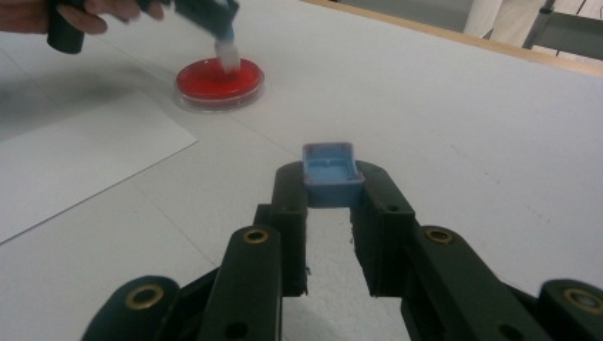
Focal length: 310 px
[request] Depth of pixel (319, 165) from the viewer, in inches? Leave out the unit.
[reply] 4.1
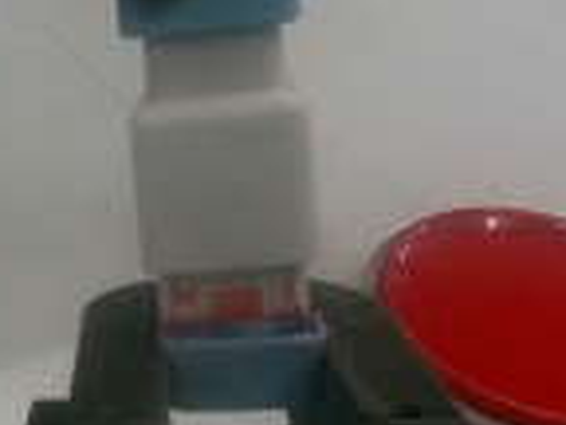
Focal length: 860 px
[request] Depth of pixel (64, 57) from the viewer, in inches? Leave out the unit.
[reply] 12.3
